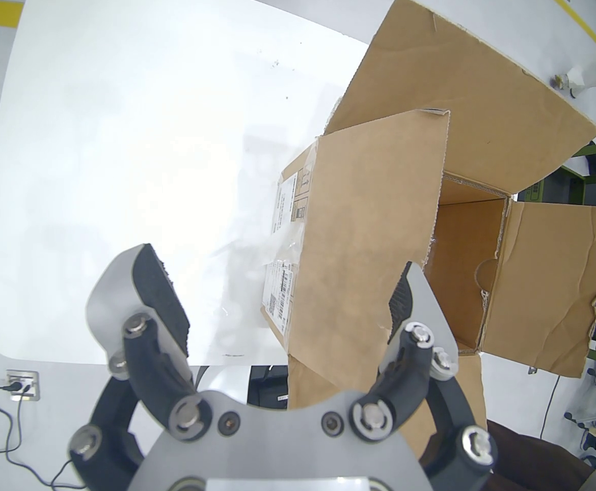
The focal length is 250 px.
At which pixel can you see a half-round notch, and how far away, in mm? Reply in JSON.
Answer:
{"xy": [484, 276], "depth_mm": 369}

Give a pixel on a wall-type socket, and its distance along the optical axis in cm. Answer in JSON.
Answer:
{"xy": [26, 382], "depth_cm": 73.7}

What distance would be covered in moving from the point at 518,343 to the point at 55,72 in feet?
2.449

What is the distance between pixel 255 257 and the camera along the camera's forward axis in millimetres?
400

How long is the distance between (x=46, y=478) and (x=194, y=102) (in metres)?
1.453

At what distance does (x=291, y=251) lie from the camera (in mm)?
284

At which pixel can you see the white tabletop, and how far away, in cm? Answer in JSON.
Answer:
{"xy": [135, 160], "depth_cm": 33.4}

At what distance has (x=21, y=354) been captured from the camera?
29.3 centimetres

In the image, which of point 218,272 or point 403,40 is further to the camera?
point 218,272

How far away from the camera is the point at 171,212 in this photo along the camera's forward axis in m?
0.354

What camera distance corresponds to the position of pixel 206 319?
1.247 feet

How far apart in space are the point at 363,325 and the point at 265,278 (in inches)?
9.37

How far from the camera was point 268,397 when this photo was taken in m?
0.805

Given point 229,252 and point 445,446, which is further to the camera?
point 229,252

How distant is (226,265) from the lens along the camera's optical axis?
15.19 inches

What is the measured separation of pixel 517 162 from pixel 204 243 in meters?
0.428

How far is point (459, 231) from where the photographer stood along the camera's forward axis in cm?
41.4

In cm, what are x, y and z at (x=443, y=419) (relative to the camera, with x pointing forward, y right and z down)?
(7.7, 4.8, 5.7)

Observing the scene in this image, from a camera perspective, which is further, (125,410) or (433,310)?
(433,310)

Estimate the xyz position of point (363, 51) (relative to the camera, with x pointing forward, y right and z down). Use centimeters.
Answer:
(43.9, 11.9, -34.9)
